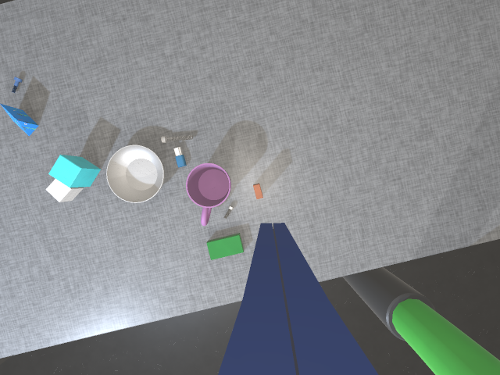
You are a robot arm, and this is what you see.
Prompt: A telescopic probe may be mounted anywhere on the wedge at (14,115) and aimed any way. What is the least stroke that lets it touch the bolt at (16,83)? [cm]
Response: Around 3.1 centimeters.

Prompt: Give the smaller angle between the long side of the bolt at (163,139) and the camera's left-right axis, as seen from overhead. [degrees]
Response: Around 4°.

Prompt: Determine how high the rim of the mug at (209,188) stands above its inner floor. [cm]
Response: Around 5.7 centimeters.

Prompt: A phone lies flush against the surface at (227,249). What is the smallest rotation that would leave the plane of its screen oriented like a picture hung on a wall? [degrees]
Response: Around 90°.

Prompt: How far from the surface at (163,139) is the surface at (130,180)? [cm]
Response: Around 10.1 centimeters.

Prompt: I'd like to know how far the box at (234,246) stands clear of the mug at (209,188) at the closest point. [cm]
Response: Around 3.6 centimeters.

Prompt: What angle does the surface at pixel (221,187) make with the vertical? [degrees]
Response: Around 90°.

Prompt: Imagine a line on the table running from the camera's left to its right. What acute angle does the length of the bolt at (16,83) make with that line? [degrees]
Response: Around 67°.

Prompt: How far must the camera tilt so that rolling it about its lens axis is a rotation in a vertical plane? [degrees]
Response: Around 88°.

